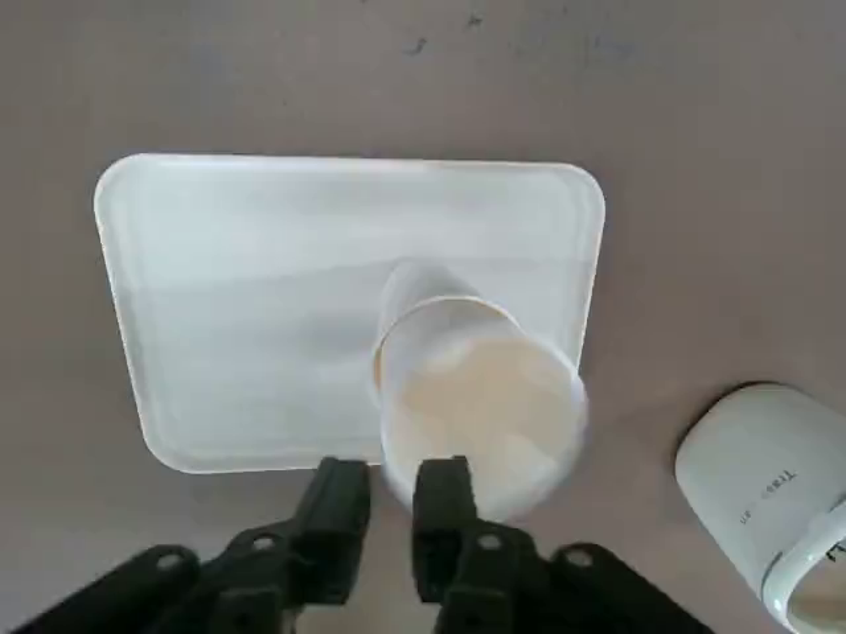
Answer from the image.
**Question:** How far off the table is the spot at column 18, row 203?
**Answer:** 0 mm.

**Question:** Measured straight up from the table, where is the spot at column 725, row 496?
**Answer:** 62 mm.

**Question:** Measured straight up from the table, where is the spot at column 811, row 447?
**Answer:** 80 mm.

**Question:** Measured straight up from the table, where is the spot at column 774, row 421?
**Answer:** 46 mm.

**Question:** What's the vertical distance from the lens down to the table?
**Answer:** 319 mm.

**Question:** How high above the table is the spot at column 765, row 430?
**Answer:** 49 mm.

